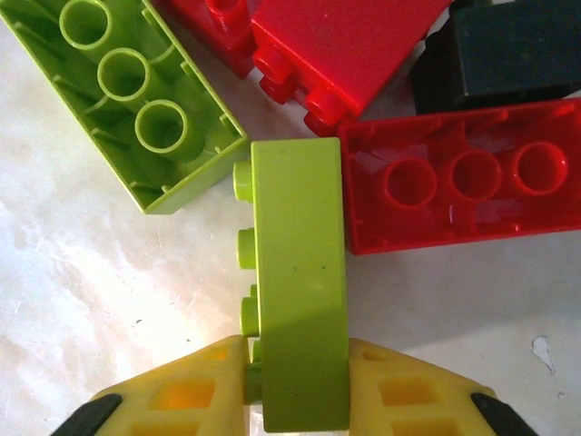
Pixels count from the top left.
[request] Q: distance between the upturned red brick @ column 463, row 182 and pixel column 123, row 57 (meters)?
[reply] 0.090
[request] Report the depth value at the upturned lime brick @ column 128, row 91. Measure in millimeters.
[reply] 95
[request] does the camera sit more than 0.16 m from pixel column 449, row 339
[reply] No
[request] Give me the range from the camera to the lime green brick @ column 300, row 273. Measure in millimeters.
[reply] 76
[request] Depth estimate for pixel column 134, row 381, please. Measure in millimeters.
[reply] 68
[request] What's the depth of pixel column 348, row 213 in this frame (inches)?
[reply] 3.4
